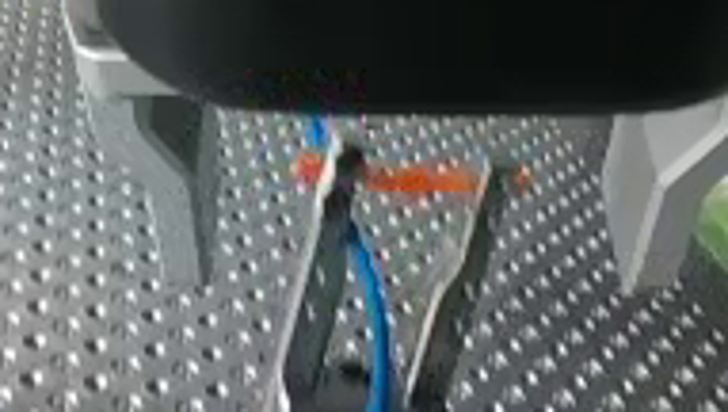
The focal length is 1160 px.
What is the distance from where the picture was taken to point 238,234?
477 mm

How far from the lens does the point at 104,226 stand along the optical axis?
0.46 metres

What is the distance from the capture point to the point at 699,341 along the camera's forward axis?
49.1 cm

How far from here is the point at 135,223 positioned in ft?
1.53

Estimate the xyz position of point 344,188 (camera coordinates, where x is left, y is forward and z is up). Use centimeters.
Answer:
(0.3, 17.7, 0.3)

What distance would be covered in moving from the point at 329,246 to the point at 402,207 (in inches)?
13.90

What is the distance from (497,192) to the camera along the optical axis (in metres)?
0.18

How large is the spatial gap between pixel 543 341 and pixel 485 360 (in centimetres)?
3.4

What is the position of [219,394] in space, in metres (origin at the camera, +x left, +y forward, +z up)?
(0.049, 0.388, -0.063)

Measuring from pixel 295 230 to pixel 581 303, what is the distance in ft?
0.41

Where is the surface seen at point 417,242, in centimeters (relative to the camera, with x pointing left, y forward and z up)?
(-2.3, 51.0, -1.6)

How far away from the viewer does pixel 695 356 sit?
1.571 feet

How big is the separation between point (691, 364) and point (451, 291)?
12.22 inches

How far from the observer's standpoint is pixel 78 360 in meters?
0.38

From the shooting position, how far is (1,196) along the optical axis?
0.46 meters

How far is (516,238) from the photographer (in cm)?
53.4

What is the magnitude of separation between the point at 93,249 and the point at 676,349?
239 millimetres
